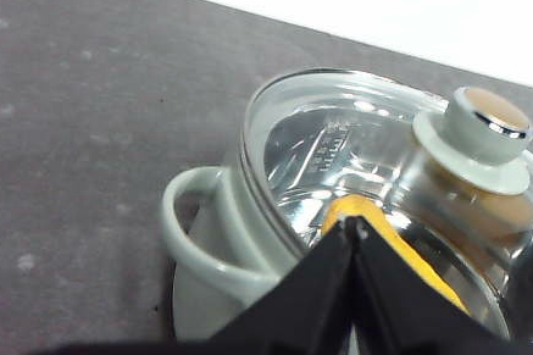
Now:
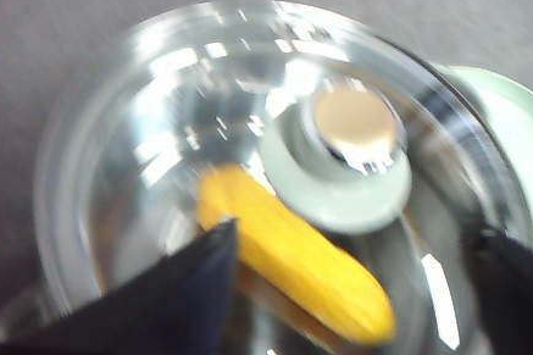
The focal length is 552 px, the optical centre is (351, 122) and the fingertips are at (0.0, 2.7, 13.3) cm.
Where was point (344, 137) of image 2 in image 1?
[488, 112]
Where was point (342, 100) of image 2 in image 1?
[487, 98]
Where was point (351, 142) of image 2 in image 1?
[493, 116]
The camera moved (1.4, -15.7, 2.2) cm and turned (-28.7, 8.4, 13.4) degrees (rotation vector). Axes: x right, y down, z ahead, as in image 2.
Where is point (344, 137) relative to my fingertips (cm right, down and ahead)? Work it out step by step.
In image 1: (488, 112)
Lens distortion: small
Corrected for the turn = (488, 112) rotated by (28.7, -8.4, -13.4) degrees = (376, -215)
Disparity in y = -215 - 137 = -352 px
Pixels from centre = -215 - 122 = -337 px
Depth = (focal length * move down - pixels from centre * move ahead) / disparity = (552 * (-15.7) - (-337) * 2.2) / (-352) = (-8666.4 - (-741.4)) / (-352) = -7925 / (-352) = 22.5 cm
Right of the camera = (x - centre x) * depth / focal length = (344 - 351) * 22.5 / 552 = -0.3 cm
Down from the camera = (y - centre y) * depth / focal length = (137 - 122) * 22.5 / 552 = 0.6 cm
From the fingertips = (right, down, depth) - fingertips = (-0.3, 0.6, 22.5) - (0.0, 2.7, 13.3) = (-0.3, -2.1, 9.2) cm
Between the fingers? no
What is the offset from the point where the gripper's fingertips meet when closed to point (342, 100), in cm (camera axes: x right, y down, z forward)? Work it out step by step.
In image 1: (487, 98)
Lens distortion: small
Corrected for the turn = (487, 98) rotated by (28.7, -8.4, -13.4) degrees = (372, -233)
Disparity in y = -233 - 100 = -333 px
Pixels from centre = -233 - 122 = -355 px
Depth = (focal length * move down - pixels from centre * move ahead) / disparity = (552 * (-15.7) - (-355) * 2.2) / (-333) = (-8666.4 - (-781)) / (-333) = -7885.4 / (-333) = 23.7 cm
Right of the camera = (x - centre x) * depth / focal length = (342 - 351) * 23.7 / 552 = -0.4 cm
Down from the camera = (y - centre y) * depth / focal length = (100 - 122) * 23.7 / 552 = -0.9 cm
From the fingertips = (right, down, depth) - fingertips = (-0.4, -0.9, 23.7) - (0.0, 2.7, 13.3) = (-0.4, -3.6, 10.4) cm
Between the fingers? no
